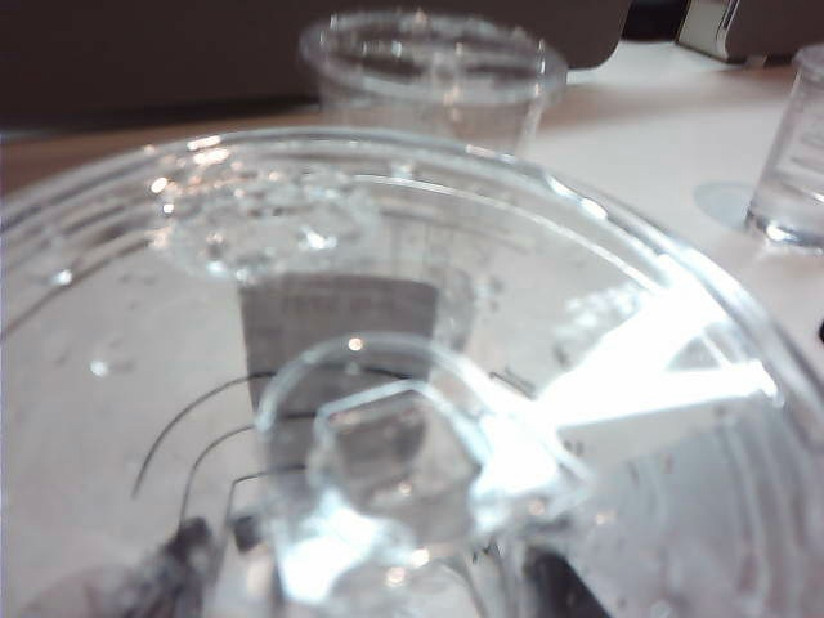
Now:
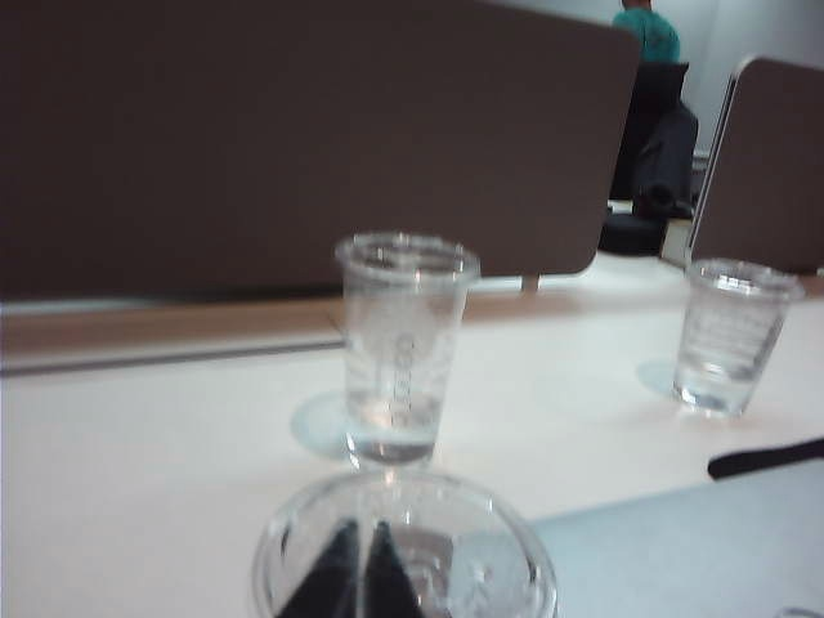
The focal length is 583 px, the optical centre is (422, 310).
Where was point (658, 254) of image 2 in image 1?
[675, 38]
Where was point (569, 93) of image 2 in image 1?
out of view
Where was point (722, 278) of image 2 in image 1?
out of view
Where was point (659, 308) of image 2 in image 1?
[695, 108]
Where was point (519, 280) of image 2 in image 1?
hidden
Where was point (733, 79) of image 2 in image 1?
out of view
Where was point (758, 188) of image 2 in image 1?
out of view
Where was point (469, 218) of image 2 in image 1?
out of view
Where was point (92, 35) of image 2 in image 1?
out of view
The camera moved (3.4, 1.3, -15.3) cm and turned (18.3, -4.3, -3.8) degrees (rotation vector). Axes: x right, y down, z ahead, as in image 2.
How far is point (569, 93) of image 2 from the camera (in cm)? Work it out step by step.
Match in image 1: out of view, so can't triangulate
Depth by eye ≈ 71.6 cm
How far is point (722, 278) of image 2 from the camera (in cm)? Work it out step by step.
Match in image 1: out of view, so can't triangulate
Depth by eye ≈ 51.0 cm
